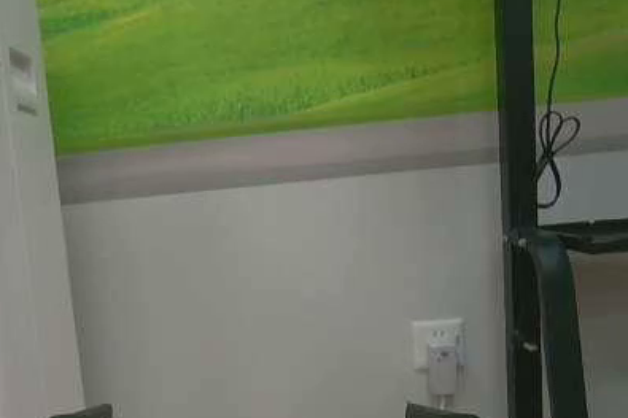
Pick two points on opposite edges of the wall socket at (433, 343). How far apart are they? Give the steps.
Actual size ≈ 8.0 cm
Endpoints: (414, 345), (463, 342)
Size in pixels = sqrt((463 - 414)^2 + (345 - 342)^2) = 49 px
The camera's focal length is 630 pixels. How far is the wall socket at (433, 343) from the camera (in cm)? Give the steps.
Depth = focal length * actual size / size in pixels = 630 * 8.0 / 49 = 102.9 cm
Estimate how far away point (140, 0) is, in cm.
100.3
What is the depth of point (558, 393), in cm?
78.8
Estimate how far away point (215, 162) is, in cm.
103.4
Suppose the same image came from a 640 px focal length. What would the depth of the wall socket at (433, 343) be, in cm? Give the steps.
Depth = focal length * actual size / size in pixels = 640 * 8.0 / 49 = 104.5 cm
